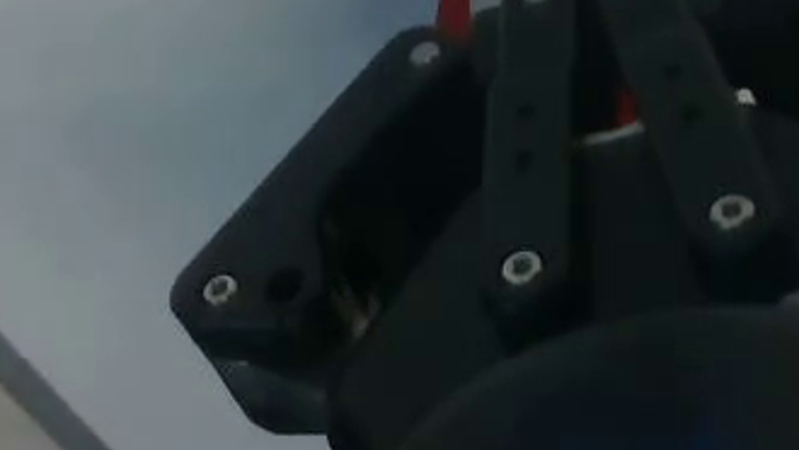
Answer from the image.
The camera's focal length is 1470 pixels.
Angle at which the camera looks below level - 32°
